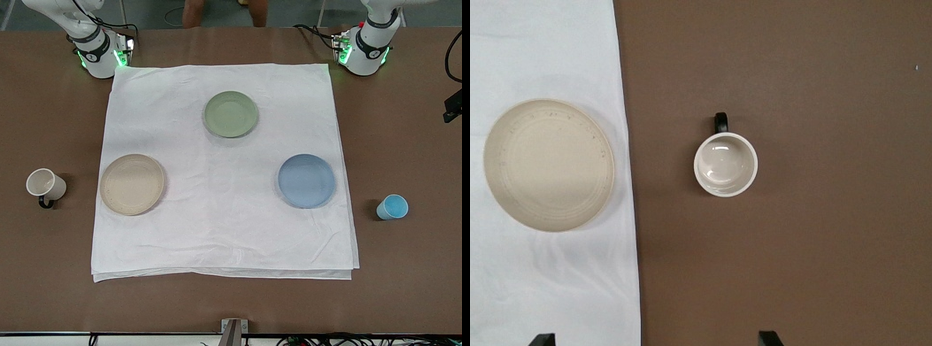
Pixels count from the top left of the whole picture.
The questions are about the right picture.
Is the gray plate at [549, 164]'s width under 40 centimetres? (yes/no) Yes
What's the camera's distance to the mug at [726, 164]? Approximately 59.3 centimetres.
